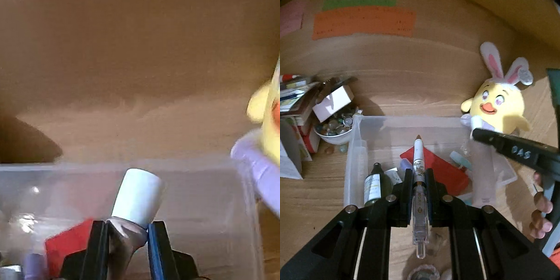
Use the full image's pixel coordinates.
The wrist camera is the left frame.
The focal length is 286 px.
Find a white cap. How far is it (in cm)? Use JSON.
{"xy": [137, 199], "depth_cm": 12.4}
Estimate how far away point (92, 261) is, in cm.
8.8
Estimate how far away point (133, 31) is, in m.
0.240
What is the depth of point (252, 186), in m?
0.178
